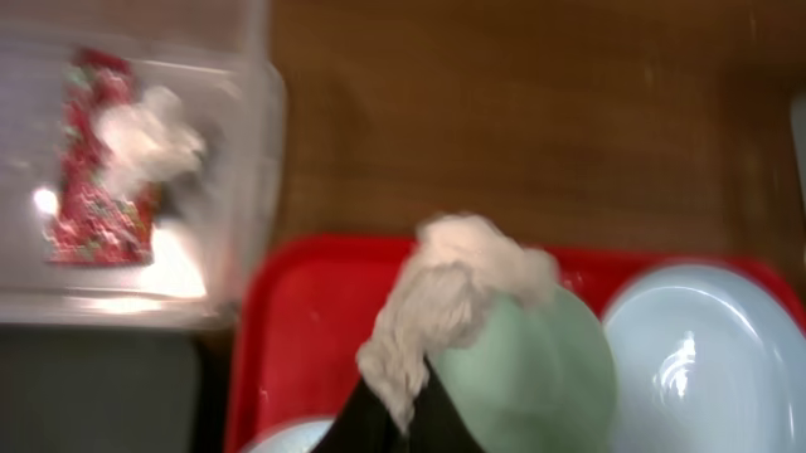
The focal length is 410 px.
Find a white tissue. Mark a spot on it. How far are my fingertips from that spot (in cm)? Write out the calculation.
Where the fingertips would meet: at (400, 372), depth ≈ 9.5 cm
White tissue: at (146, 134), depth ≈ 25.2 cm
Ahead = object depth - fingertip depth = 25.2 - 9.5 = 15.7 cm
Right of the fingertips ≈ -15.9 cm
Down from the fingertips ≈ -9.2 cm
Distance = sqrt(ahead^2 + right^2 + down^2) = sqrt(15.7^2 + (-15.9)^2 + (-9.2)^2) = 24.2 cm
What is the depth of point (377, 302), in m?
0.264
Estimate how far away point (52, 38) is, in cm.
26.2
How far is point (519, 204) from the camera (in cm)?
28.9
